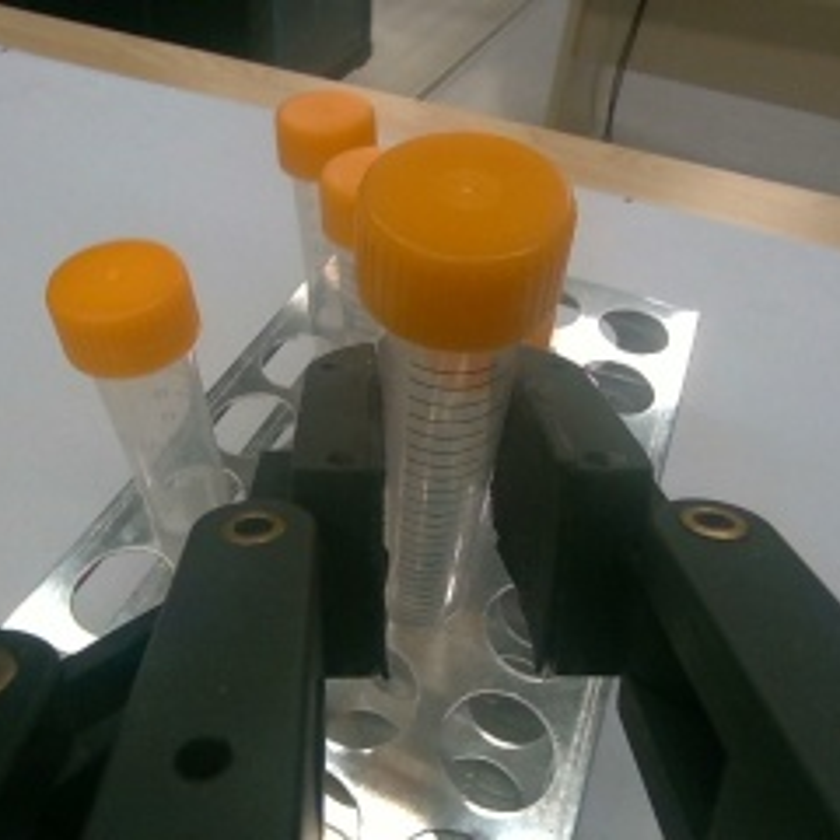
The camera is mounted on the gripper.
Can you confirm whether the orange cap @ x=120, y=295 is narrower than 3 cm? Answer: yes
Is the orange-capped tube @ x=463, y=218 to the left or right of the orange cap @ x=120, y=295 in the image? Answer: right
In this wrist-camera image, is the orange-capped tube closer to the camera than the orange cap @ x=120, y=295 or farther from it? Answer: closer
